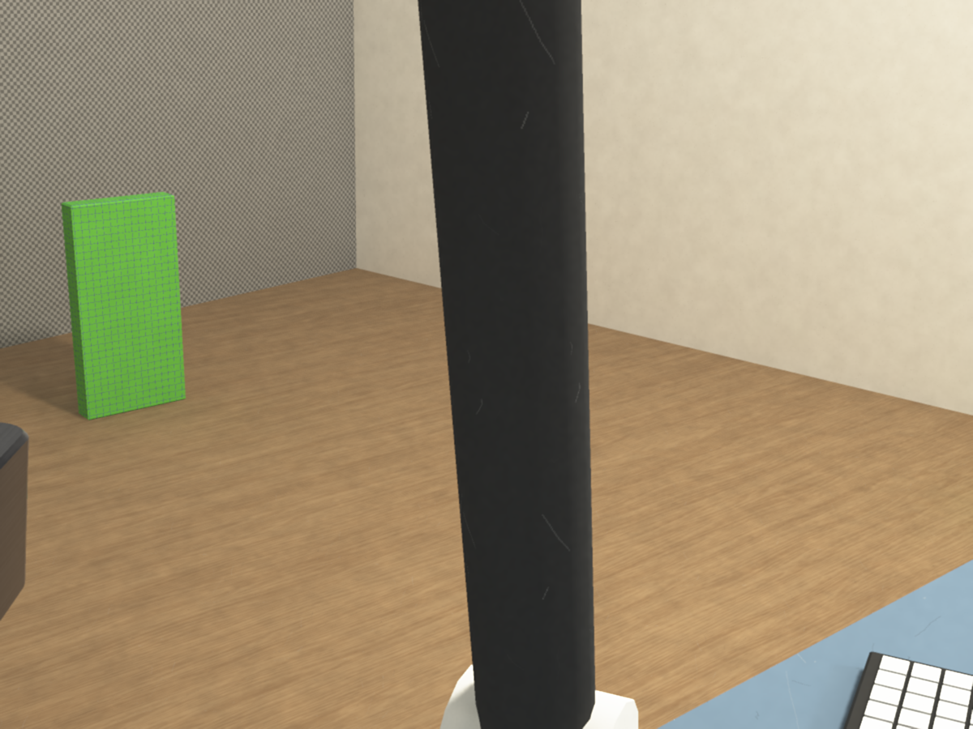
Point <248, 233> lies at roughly 4.61 m from the camera.
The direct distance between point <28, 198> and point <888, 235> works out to 2.61 m.
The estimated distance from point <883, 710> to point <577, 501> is 0.39 m.
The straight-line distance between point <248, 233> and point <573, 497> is 4.30 m.
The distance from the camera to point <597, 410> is 3.52 m.
